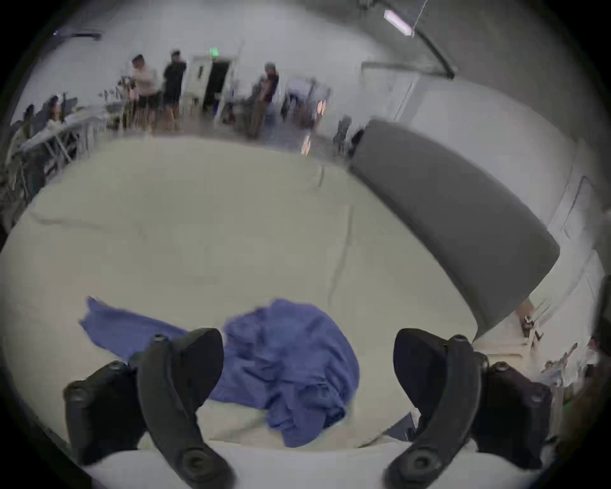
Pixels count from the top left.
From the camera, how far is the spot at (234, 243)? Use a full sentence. The range from the camera to the spot at (234, 243) is 40.6 cm.
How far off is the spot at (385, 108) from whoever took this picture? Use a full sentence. As far as I can tell, the spot at (385, 108) is 589.4 cm from the camera.
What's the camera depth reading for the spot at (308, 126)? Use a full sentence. The estimated depth of the spot at (308, 126) from the camera is 626.0 cm.
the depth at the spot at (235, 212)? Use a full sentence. The z-distance from the camera to the spot at (235, 212) is 48.9 cm.
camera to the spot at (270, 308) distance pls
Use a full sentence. The z-distance from the camera to the spot at (270, 308) is 29.8 cm.
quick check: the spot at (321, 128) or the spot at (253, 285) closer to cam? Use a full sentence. Of the spot at (321, 128) and the spot at (253, 285), nearest the camera position is the spot at (253, 285).
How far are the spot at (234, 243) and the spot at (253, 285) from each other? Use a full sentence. From the spot at (234, 243) to the spot at (253, 285) it is 12.2 cm.
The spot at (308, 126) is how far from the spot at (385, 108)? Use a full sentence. The 3D distance between the spot at (385, 108) and the spot at (308, 126) comes to 358.6 cm.
